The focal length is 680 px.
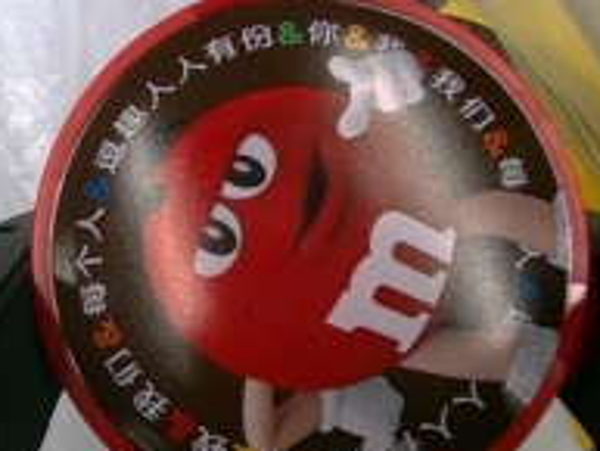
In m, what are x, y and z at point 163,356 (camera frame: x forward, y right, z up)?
(0.076, -0.016, -0.015)

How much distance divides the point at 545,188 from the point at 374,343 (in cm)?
2.6

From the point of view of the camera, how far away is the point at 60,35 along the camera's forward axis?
0.193 meters

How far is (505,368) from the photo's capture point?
78mm

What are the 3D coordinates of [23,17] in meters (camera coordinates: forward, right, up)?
(0.191, -0.082, 0.062)

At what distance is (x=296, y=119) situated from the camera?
7.7 centimetres

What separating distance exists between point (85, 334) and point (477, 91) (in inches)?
2.06

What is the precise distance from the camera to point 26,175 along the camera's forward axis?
187 mm

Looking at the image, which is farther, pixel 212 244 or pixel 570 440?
pixel 570 440

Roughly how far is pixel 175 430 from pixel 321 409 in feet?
0.054

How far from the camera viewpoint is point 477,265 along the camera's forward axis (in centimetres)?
7.9

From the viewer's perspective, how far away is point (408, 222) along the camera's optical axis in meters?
0.078

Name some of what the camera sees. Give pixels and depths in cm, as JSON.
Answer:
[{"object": "round red candy tin", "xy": [309, 250], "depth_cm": 7.8}]

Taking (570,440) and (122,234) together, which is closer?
(122,234)

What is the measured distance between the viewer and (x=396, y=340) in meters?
0.078

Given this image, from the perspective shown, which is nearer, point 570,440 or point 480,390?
point 480,390

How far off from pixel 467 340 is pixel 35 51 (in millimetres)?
162

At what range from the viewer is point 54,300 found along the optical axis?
0.250 ft
